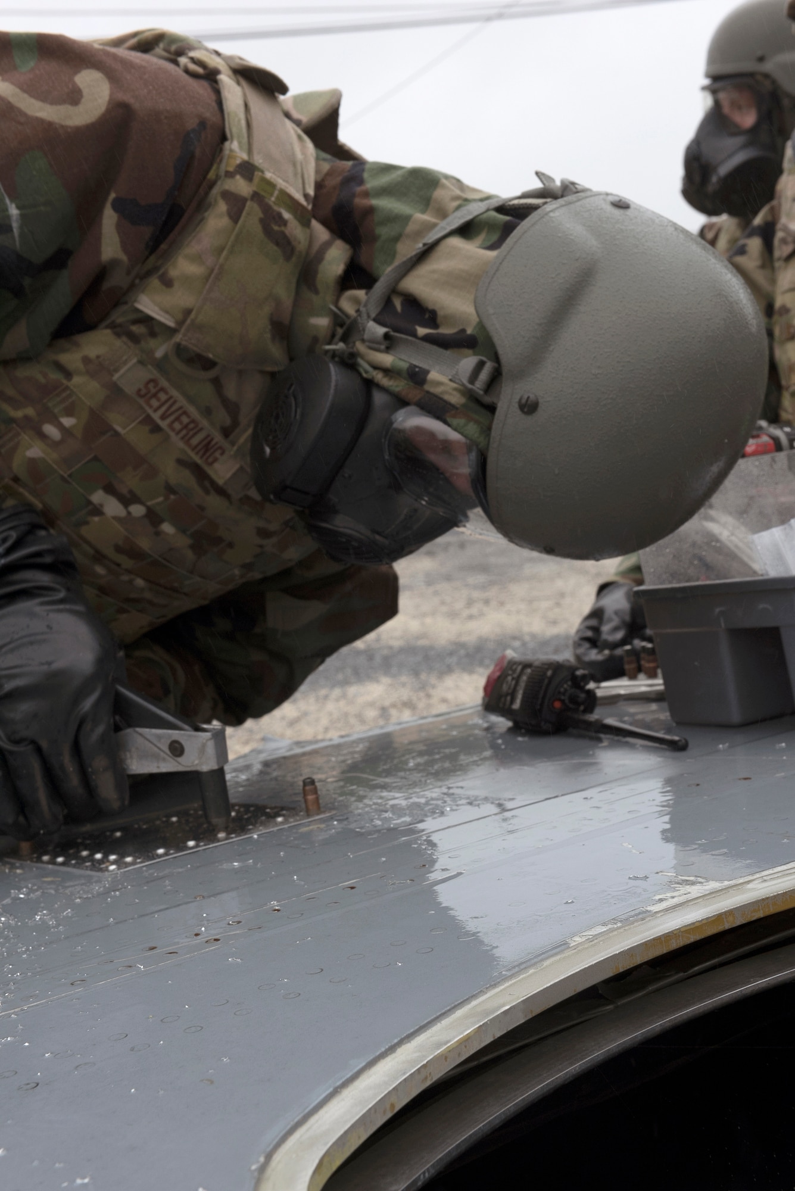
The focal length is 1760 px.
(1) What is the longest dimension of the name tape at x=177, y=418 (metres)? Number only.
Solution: 0.13
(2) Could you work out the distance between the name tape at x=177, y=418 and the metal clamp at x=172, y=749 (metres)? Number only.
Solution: 0.28
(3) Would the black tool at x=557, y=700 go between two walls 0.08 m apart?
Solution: Yes.
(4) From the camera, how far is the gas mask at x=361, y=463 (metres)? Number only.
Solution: 1.42
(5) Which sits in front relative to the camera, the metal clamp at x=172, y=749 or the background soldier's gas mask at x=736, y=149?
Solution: metal clamp
